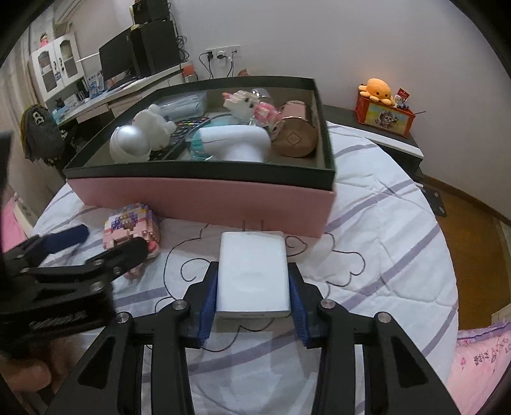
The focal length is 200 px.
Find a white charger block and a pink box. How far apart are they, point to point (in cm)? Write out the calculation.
White charger block: pixel (252, 289), depth ≈ 9.8 cm
Pink box: pixel (290, 209), depth ≈ 11.9 cm
Offset in the image plane ≈ 4.8 cm
Depth offset = 11.9 − 9.8 = 2.1 cm
Straight-line distance = √(offset in the image plane² + depth offset²) = √(4.8² + 2.1²) = 5.2 cm
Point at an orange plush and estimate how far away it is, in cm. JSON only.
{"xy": [377, 90], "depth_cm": 68.5}
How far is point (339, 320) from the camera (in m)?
0.064
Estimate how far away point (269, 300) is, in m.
0.094
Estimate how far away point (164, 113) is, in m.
0.251
